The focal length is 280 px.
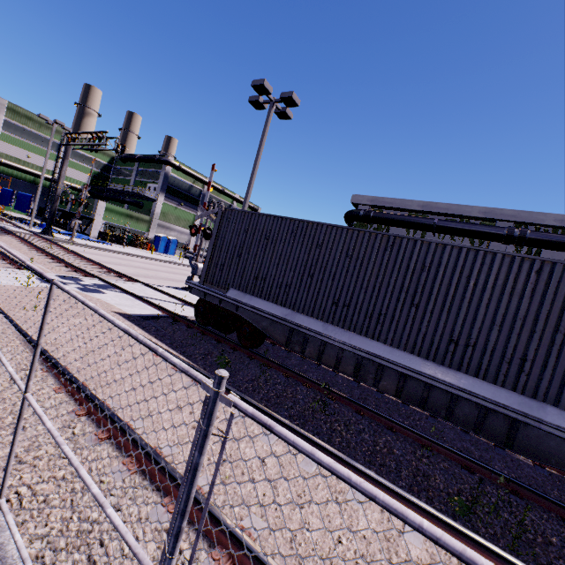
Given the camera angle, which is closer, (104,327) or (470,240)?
(104,327)

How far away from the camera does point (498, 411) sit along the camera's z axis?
483cm

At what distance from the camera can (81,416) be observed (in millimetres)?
3816

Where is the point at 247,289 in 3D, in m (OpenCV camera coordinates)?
(-1.02, 0.19, 8.28)

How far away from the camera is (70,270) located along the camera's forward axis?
13438 mm

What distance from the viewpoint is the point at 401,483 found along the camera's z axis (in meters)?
4.39

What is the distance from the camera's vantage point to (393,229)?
23.5 metres

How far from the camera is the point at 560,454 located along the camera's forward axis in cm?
449

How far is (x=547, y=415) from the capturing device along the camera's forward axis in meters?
4.57

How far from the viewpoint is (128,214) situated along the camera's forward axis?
136 ft

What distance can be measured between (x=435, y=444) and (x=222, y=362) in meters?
4.96

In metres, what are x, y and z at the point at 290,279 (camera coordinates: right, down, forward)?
(0.22, -0.08, 7.51)

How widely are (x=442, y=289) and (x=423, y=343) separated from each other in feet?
3.85

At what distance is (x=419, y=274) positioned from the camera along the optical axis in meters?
5.92

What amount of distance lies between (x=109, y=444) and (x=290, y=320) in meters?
4.49

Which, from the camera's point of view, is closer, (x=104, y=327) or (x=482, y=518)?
(x=482, y=518)

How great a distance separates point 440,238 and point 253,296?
19159 millimetres

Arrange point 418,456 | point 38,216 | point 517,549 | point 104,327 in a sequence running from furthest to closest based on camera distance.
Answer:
point 38,216 > point 104,327 > point 418,456 > point 517,549

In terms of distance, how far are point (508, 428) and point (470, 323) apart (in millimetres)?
1831

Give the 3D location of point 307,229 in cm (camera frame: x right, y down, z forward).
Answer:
(66, -138, 745)

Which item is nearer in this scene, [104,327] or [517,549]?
[517,549]

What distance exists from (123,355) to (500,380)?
7287mm

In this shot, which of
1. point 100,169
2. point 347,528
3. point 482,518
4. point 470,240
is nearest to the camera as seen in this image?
point 347,528
